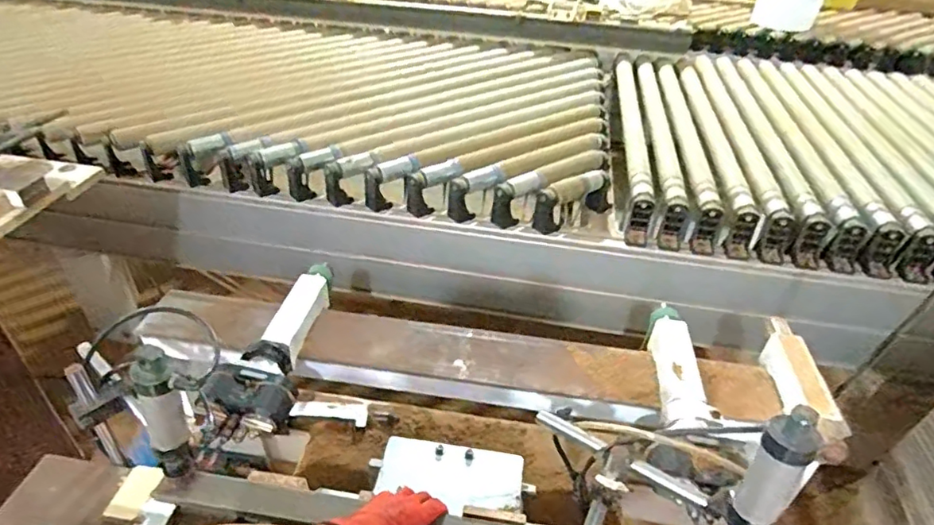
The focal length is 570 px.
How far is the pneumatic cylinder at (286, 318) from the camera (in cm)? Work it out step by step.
Edge pixels: (330, 269), (258, 368)
True size ≈ 23.8 cm
Apparent size = sqrt((330 - 258)^2 + (368 - 269)^2) = 122 px
Distance from the camera = focal length * true size / apparent size = 570 * 23.8 / 122 = 111.2 cm
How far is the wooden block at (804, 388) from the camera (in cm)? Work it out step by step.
Edge pixels: (768, 318), (832, 442)
True size ≈ 25.0 cm
Apparent size = sqrt((832 - 768)^2 + (442 - 318)^2) = 140 px
Distance from the camera = focal length * true size / apparent size = 570 * 25.0 / 140 = 101.8 cm
